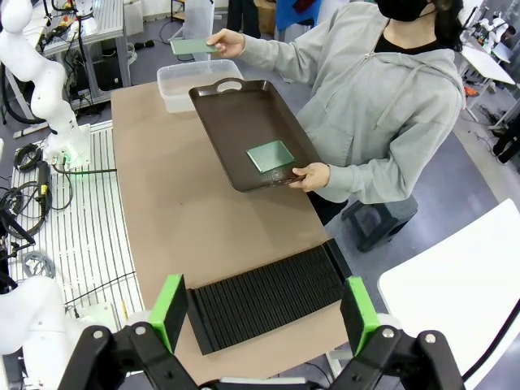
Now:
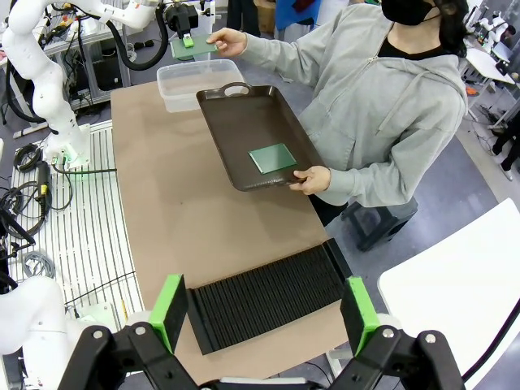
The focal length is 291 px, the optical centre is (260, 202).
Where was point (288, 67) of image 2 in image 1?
[287, 66]
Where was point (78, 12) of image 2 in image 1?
[78, 12]
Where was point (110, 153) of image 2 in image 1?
[110, 154]
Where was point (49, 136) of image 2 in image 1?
[50, 137]
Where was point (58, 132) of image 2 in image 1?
[57, 133]
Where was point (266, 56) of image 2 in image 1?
[265, 56]
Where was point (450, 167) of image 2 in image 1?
[450, 168]
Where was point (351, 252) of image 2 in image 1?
[351, 252]
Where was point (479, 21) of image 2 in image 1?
[480, 22]
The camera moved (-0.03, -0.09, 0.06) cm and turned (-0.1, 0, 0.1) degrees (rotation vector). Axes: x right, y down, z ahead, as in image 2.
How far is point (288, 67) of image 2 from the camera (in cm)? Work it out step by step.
Match in image 1: (287, 66)
Lens distortion: too large to triangulate
Depth by eye ≈ 88.1 cm
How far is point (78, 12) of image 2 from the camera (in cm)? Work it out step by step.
Match in image 1: (78, 12)
Lens distortion: too large to triangulate
Depth by eye ≈ 133.4 cm
